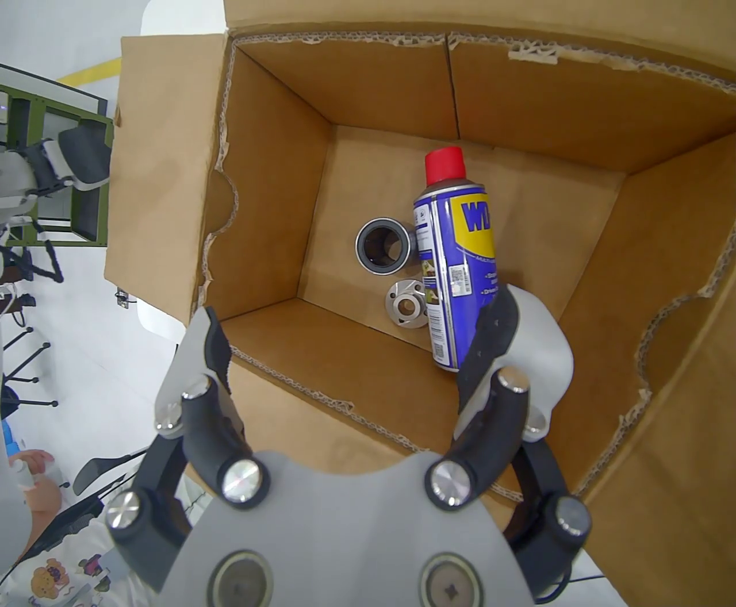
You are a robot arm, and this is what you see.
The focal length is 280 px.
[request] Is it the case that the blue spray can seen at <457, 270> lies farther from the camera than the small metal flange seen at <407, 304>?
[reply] No.
